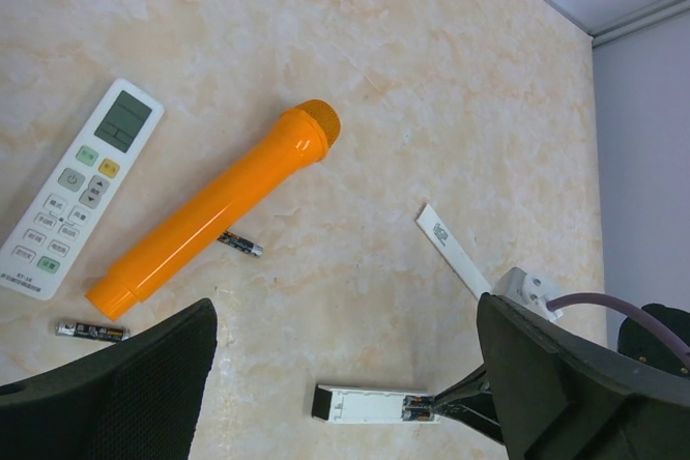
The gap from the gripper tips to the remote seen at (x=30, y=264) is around 0.216 m.
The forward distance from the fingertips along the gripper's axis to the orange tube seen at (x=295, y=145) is 0.207 m.
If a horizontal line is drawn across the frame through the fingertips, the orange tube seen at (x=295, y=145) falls above it.
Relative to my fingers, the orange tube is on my left.
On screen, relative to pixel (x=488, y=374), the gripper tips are higher.
